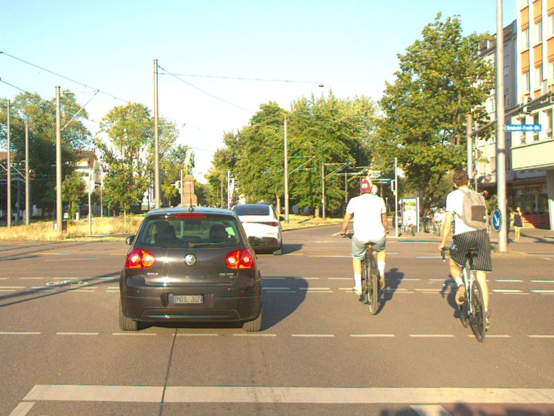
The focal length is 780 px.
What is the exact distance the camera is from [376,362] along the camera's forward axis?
772 cm

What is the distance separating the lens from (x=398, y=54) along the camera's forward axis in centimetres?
6489

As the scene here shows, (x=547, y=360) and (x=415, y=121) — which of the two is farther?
(x=415, y=121)

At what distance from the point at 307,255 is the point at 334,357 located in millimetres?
14516

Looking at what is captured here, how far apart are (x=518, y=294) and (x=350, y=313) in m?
3.83

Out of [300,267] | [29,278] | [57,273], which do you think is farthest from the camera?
[300,267]

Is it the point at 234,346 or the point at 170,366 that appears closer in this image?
the point at 170,366

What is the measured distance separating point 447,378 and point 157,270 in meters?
3.36

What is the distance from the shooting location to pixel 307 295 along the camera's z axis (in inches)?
514

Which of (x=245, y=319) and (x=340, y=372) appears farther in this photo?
(x=245, y=319)

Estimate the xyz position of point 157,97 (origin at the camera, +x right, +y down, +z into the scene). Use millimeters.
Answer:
(-8330, -7308, 53840)

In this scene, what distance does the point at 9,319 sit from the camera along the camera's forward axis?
1004cm

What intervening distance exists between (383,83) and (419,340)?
54940 millimetres

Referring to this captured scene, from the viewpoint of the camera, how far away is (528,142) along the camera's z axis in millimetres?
52924

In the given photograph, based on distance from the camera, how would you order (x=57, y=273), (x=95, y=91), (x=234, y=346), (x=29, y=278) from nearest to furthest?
1. (x=234, y=346)
2. (x=29, y=278)
3. (x=57, y=273)
4. (x=95, y=91)

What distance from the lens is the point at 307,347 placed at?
27.9 feet

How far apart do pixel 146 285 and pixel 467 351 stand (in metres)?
3.55

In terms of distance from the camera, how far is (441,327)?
10.0 metres

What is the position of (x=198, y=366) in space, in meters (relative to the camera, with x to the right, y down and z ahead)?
(-0.77, 1.48, 7.62)

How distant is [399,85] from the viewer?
61774mm

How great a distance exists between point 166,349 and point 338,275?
8.52 metres

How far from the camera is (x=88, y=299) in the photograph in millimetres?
12291

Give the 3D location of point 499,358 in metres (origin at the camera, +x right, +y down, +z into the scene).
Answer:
(2.25, 1.45, 8.11)
